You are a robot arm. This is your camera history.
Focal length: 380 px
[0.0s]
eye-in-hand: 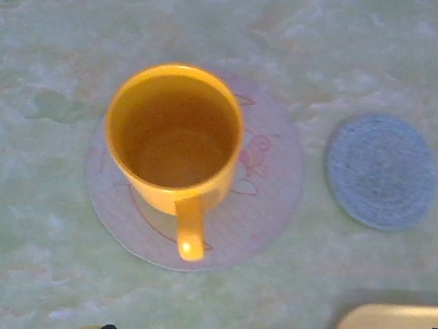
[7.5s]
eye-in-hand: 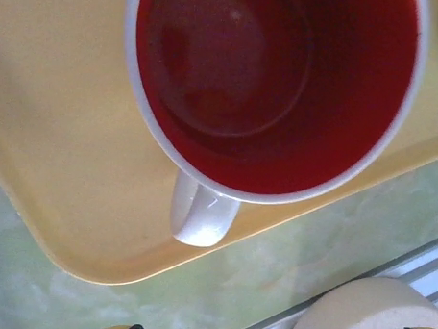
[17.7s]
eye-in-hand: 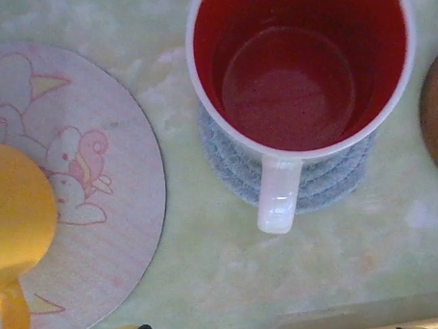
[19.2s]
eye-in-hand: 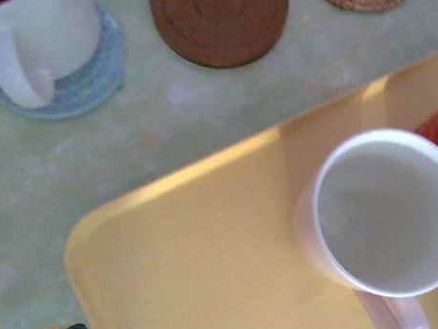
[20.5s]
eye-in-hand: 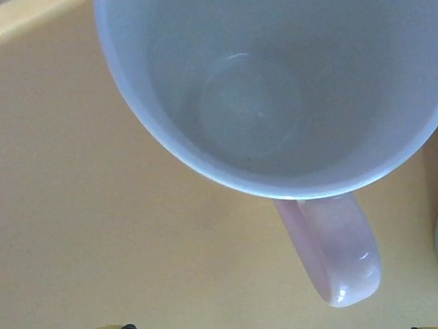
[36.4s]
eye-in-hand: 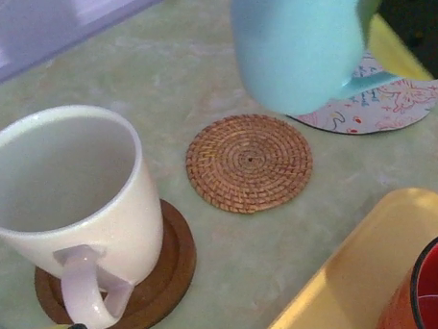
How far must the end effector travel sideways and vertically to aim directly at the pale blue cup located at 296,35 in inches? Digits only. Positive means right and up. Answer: (0.4, 2.2)
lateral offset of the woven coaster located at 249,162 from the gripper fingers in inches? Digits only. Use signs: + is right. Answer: -0.8
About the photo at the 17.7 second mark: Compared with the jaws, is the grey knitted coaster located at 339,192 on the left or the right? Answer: right
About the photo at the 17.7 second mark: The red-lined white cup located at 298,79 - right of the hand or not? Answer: Yes
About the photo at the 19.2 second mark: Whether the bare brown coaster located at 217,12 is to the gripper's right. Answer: No
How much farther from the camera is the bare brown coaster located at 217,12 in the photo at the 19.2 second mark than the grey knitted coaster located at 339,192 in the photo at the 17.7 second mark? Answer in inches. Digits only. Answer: 3.0
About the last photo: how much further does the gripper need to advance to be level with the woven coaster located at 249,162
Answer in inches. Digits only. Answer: 9.0
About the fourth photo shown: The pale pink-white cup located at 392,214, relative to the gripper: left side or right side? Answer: right
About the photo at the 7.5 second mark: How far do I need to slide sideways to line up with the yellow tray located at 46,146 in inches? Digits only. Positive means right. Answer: -3.8
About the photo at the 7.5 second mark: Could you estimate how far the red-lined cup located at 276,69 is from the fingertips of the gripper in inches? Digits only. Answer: 4.7
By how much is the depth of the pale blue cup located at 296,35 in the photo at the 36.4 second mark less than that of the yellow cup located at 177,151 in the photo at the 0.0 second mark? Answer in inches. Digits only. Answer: 5.8
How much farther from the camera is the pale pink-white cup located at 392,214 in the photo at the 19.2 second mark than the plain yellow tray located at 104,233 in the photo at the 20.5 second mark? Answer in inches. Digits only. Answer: 2.8
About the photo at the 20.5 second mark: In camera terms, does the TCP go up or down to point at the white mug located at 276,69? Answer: up
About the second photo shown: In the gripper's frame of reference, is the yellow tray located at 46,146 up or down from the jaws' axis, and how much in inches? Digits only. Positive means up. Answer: 0.6
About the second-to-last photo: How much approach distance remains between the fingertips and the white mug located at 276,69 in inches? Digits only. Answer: 4.4
